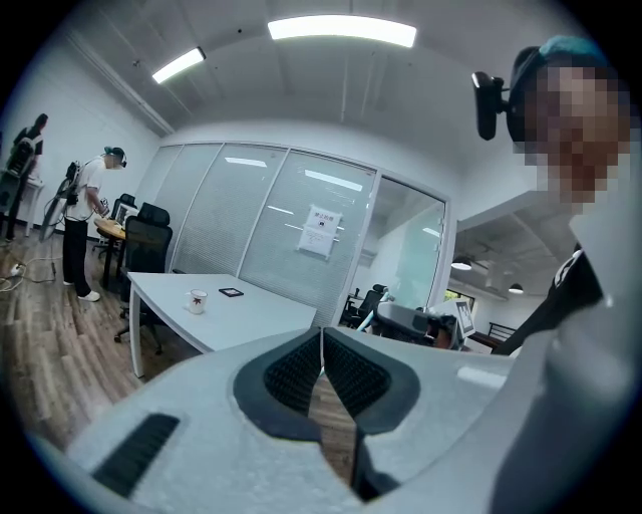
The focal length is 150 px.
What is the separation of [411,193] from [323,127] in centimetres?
140.8

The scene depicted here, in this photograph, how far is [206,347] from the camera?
0.400 meters

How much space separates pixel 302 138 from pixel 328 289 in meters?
1.851

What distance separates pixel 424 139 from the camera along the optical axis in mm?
1564

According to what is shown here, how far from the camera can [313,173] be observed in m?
1.576

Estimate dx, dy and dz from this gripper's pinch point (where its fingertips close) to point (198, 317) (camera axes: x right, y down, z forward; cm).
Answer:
(-54.7, 22.2, 41.7)

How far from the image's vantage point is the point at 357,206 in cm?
151.5

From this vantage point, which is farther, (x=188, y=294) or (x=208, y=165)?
(x=208, y=165)

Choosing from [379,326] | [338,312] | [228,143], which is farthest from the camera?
[228,143]

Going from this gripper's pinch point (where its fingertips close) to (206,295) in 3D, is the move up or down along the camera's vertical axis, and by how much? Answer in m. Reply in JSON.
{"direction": "down", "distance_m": 0.131}

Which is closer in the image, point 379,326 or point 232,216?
point 379,326

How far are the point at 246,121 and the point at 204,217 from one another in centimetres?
159.8

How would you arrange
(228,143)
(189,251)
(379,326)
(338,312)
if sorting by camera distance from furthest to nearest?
(228,143) → (189,251) → (338,312) → (379,326)

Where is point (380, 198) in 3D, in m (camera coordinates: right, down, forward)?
(0.721, -0.692, 1.714)

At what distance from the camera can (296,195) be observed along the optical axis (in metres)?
1.552

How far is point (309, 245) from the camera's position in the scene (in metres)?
1.482

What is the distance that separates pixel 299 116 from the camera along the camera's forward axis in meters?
1.682

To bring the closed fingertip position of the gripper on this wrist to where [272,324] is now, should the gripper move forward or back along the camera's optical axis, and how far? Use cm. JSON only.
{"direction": "forward", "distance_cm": 64.4}

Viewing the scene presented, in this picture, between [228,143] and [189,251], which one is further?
[228,143]

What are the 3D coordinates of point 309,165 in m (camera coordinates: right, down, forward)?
(-0.138, -1.034, 1.591)

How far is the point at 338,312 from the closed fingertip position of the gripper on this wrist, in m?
1.397

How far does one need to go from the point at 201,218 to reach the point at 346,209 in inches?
69.87

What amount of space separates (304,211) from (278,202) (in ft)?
1.021

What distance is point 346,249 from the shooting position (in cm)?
147.3

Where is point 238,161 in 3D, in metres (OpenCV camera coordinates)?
(-1.094, -1.236, 1.661)

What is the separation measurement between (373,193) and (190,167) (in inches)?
106.12

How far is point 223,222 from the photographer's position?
1.562 metres
